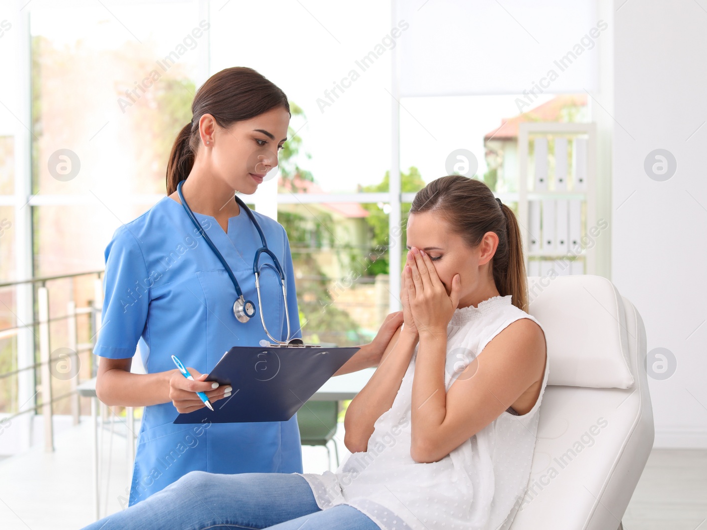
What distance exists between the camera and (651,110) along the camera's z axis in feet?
10.7

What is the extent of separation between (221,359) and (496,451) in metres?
0.56

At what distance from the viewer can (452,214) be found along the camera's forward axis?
1.22 metres

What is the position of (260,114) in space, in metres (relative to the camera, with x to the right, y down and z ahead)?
(-0.20, -0.32, 1.27)

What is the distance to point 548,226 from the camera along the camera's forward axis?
11.0 ft

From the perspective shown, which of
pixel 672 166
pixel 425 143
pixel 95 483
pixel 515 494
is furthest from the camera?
pixel 425 143

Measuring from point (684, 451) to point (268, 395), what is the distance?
2.93 meters

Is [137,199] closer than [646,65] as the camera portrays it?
No

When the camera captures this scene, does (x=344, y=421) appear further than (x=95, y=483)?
No

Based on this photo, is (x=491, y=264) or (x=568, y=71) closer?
(x=491, y=264)

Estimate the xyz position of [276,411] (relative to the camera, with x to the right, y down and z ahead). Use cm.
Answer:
(-16, 30, 124)

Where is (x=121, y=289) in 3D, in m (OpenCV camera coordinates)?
(-0.46, 0.05, 1.21)

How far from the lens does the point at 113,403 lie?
3.97 ft

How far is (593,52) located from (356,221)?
1.80m

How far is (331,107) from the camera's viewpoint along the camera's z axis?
12.8 feet

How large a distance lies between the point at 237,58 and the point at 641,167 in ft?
8.45

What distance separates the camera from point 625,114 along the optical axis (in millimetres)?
3276

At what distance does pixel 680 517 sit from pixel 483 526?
185cm

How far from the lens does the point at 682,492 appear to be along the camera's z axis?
105 inches

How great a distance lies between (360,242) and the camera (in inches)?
157

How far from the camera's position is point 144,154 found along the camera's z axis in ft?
13.5

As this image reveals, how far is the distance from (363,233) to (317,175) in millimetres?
485

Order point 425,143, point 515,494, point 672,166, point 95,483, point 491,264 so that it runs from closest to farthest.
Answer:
point 515,494, point 491,264, point 95,483, point 672,166, point 425,143
